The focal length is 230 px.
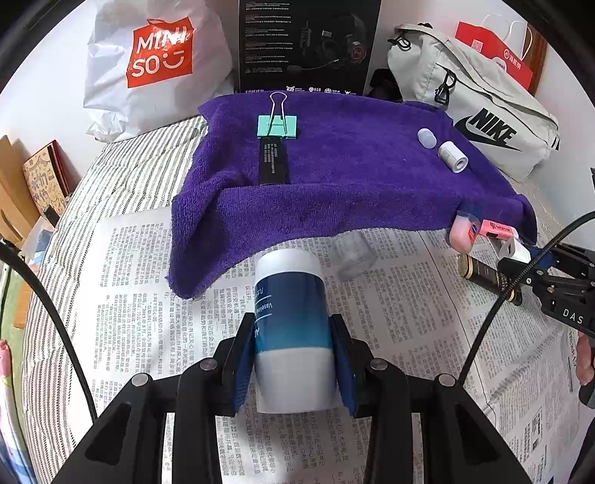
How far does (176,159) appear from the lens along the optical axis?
0.218m

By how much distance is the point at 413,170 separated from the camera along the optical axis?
8.73 inches

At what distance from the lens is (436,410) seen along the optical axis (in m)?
0.051

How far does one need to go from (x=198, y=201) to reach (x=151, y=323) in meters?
0.077

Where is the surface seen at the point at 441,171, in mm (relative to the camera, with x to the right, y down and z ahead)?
(171, -87, 231)

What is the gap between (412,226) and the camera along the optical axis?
16.9 cm

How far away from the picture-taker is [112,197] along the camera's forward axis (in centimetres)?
18.2

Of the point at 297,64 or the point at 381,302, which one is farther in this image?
the point at 297,64

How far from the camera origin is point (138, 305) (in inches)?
4.65

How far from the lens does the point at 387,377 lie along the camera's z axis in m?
0.067

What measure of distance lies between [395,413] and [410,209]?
13.8cm

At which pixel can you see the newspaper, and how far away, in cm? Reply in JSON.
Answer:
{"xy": [144, 286], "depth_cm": 12.6}

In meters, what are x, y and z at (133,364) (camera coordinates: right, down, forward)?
(-0.094, 0.068, 0.095)

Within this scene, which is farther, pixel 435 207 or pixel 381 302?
pixel 435 207

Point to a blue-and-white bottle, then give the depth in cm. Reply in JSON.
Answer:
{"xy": [292, 320], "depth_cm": 9.1}

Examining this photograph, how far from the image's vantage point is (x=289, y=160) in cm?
21.0

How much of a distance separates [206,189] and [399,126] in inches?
11.60

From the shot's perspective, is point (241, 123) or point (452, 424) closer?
point (452, 424)

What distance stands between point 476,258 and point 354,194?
0.119m
